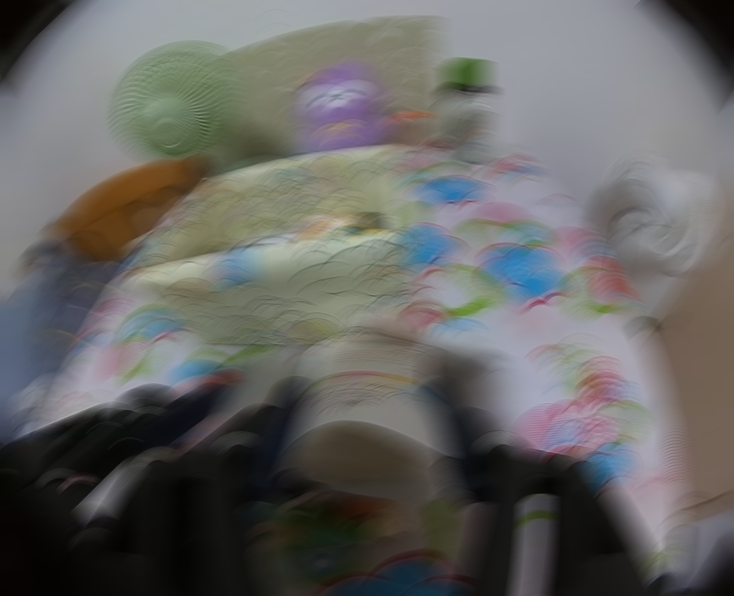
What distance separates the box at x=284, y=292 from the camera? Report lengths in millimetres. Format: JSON {"value_mm": 160}
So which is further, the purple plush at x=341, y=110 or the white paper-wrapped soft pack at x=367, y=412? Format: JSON {"value": "purple plush"}
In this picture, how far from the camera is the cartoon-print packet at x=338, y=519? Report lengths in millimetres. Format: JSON {"value_mm": 116}
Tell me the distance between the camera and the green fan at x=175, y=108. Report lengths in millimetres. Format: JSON {"value_mm": 259}
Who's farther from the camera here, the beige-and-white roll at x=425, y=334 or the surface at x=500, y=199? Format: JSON {"value": "surface at x=500, y=199"}
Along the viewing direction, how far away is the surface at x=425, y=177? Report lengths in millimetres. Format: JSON {"value_mm": 384}
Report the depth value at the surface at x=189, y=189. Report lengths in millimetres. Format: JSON {"value_mm": 558}
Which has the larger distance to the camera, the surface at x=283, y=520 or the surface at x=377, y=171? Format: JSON {"value": "surface at x=377, y=171"}
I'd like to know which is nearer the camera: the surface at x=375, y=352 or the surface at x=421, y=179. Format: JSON {"value": "surface at x=375, y=352"}
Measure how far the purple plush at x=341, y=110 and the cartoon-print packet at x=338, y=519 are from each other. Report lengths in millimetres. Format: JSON {"value_mm": 507}
